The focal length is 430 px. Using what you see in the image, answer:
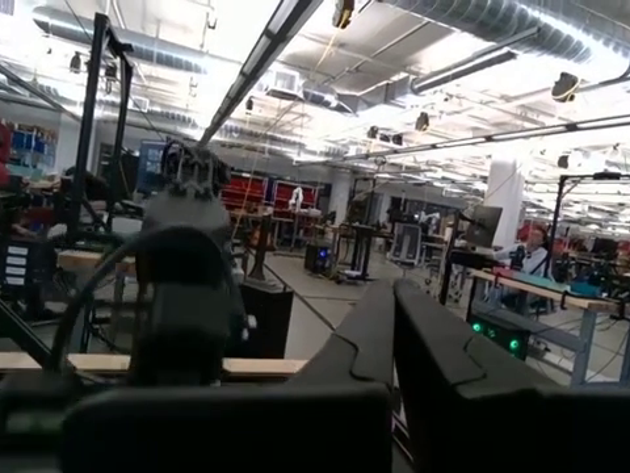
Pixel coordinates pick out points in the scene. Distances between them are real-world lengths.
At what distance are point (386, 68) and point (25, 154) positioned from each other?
401.9cm

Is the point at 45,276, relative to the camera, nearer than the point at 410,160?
Yes

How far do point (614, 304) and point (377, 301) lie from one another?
135.80 inches

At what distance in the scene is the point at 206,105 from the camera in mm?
5232

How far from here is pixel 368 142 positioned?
5502mm

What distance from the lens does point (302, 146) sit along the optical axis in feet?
18.119

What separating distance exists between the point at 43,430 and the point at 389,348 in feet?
0.833

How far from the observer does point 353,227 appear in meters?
5.582

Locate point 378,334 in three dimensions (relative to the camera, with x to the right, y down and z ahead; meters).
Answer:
(0.011, 0.017, 0.075)

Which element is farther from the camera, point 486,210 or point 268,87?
point 268,87

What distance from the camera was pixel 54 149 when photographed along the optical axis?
489.1 centimetres

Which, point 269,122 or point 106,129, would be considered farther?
point 269,122

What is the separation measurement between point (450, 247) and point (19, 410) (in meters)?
4.109

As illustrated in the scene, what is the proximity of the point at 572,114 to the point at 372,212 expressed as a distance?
2.547 metres

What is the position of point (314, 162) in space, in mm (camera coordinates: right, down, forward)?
(4, -980, 5631)

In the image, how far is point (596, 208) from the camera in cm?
415.2

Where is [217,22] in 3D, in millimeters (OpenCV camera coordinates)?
(-923, -2034, 4095)

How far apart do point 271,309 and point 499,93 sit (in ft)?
11.466

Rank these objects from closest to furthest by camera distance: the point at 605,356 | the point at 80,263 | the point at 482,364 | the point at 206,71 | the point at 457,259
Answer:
the point at 482,364, the point at 80,263, the point at 605,356, the point at 457,259, the point at 206,71

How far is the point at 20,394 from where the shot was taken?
24.1 cm

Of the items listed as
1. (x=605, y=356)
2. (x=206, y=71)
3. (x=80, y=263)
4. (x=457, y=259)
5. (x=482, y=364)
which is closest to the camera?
(x=482, y=364)

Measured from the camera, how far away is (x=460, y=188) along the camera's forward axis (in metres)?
5.477

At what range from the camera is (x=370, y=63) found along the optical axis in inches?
176.26
